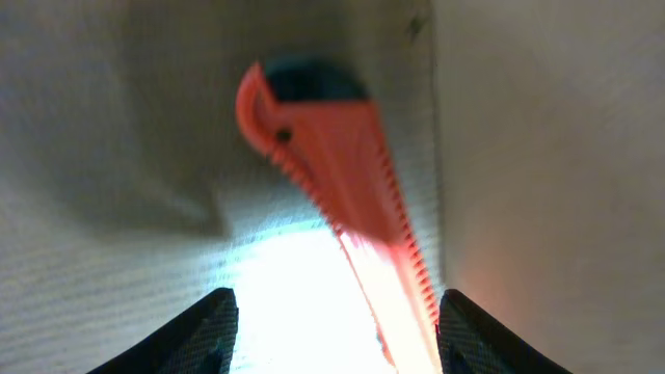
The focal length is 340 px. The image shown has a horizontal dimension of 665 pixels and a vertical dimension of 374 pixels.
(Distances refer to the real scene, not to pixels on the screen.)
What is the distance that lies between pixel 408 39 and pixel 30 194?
126 mm

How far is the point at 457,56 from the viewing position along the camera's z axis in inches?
4.19

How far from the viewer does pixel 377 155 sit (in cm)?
11.0

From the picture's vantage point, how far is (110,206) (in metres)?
0.10

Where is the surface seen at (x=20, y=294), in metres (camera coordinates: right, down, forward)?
(-0.100, 0.034, 0.107)

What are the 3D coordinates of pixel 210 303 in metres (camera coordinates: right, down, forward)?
(-0.030, 0.028, 0.081)

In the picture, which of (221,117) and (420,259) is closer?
(221,117)

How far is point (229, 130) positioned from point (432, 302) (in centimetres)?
9.7

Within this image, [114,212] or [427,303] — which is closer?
[114,212]

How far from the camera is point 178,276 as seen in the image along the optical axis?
11.5 cm

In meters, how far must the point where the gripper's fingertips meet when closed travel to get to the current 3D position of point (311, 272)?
0.03

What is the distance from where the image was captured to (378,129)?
0.11 meters

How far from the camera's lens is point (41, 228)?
0.337 feet

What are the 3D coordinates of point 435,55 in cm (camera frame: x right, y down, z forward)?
(3.4, -4.4, 11.2)

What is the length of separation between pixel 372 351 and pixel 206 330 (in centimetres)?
8.5

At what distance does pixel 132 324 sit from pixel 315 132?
9.2 cm

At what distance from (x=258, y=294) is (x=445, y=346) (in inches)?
2.60

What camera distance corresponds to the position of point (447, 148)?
120 mm

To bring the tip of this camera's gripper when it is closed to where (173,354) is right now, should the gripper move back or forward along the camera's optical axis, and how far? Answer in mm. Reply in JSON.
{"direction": "back", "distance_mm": 34}

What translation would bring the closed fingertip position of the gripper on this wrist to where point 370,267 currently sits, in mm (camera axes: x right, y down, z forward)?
(14, -6, 24)

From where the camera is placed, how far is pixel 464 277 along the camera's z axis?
12.5 cm

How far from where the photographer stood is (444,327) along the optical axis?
0.09m

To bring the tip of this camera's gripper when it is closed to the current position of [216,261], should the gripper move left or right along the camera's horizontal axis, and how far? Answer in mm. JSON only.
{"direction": "left", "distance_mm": 40}

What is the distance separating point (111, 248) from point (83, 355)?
1.66 inches
